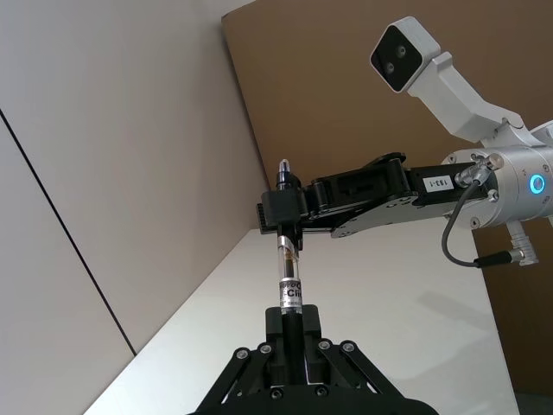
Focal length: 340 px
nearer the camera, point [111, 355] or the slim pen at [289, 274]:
The slim pen at [289, 274].
